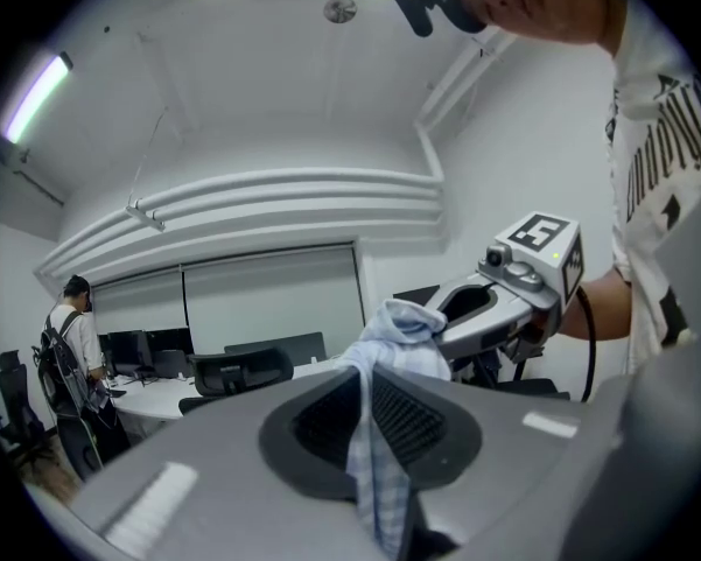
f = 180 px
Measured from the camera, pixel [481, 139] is 44 in away.
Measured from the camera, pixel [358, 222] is 63 in away.
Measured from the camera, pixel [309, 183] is 46 in away.
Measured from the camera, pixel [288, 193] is 43 in away.
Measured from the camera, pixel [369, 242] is 63 in away.
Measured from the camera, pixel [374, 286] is 62 in away.
